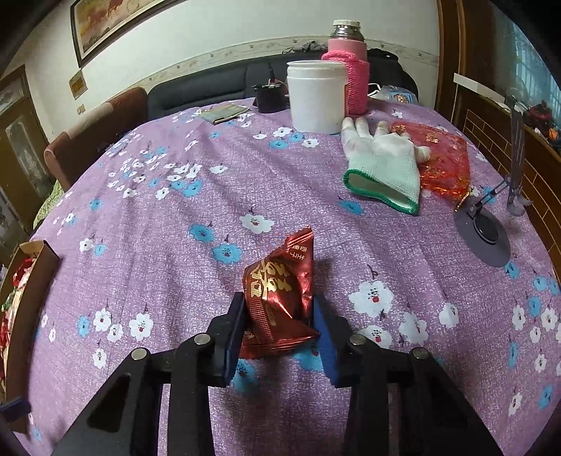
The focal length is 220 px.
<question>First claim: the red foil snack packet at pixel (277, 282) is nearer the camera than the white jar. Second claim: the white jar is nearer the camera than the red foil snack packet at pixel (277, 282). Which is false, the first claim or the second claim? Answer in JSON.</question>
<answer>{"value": "the second claim"}</answer>
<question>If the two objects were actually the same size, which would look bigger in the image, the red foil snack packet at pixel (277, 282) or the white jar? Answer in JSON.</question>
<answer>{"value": "the red foil snack packet"}</answer>
